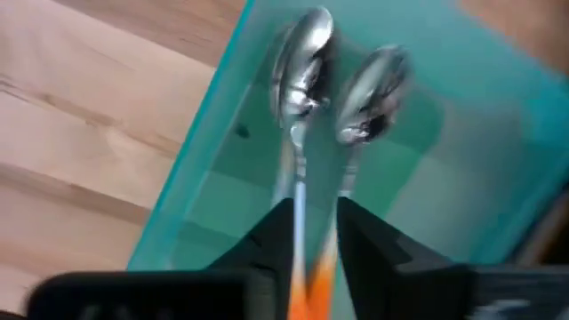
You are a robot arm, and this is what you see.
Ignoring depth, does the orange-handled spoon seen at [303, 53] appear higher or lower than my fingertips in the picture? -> Higher.
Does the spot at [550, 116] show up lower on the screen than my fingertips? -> No.
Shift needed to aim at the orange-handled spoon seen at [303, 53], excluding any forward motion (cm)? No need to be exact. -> 0 centimeters left / 5 centimeters up.
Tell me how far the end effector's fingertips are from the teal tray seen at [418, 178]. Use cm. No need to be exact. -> 10 centimeters.
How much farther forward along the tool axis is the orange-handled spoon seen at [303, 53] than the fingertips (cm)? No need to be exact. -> 5 centimeters.
